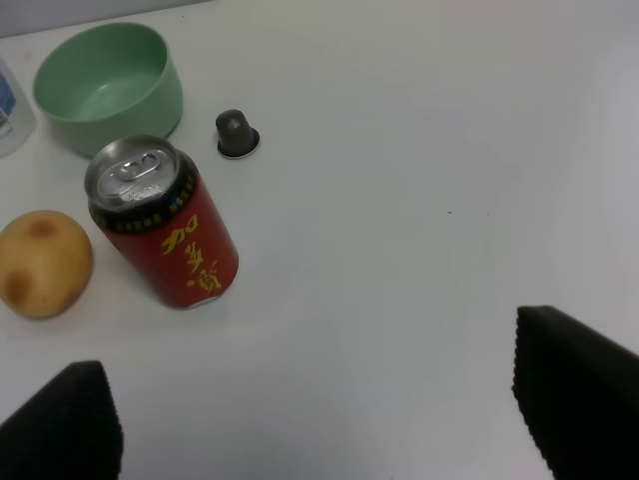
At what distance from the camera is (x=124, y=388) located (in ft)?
1.270

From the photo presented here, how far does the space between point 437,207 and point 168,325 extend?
207 millimetres

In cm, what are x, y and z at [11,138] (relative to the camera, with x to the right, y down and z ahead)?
(-26.9, -8.9, 53.4)

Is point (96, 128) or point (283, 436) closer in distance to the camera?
point (283, 436)

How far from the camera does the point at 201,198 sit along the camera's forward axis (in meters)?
0.357

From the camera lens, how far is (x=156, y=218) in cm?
33.9

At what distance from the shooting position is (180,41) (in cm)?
60.5

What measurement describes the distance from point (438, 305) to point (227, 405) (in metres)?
0.147

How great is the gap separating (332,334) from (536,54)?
0.316 metres

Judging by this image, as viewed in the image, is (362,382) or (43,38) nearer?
(362,382)

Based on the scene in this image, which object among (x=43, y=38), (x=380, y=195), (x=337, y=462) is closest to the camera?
(x=337, y=462)

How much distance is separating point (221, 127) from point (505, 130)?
225 millimetres

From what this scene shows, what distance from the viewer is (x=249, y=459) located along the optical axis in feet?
1.149

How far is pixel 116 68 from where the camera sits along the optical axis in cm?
56.0

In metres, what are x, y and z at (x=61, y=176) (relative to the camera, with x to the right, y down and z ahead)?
(-0.217, -0.053, 0.512)

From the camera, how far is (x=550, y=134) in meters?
0.473

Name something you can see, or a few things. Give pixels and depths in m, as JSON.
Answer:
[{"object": "small dark capsule", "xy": [238, 133], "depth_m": 0.489}, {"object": "red can", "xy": [168, 225], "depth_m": 0.345}, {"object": "bowl", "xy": [108, 89], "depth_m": 0.561}]

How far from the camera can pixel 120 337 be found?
0.410m
